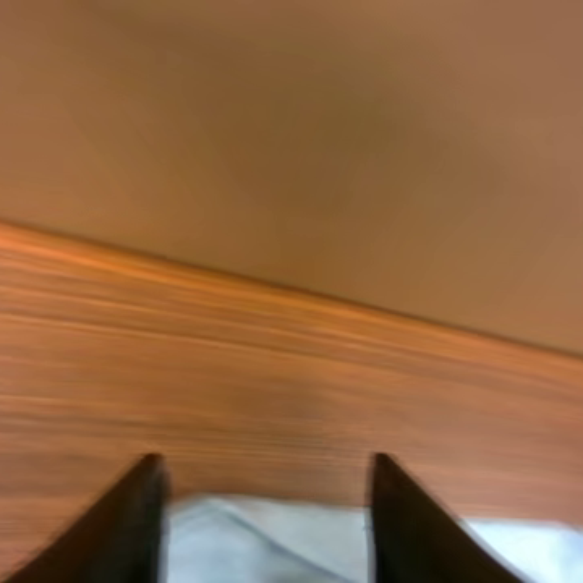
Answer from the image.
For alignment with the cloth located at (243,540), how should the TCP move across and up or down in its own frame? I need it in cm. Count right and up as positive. [-1.0, -10.9]
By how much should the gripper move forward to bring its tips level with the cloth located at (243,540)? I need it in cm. 7.4
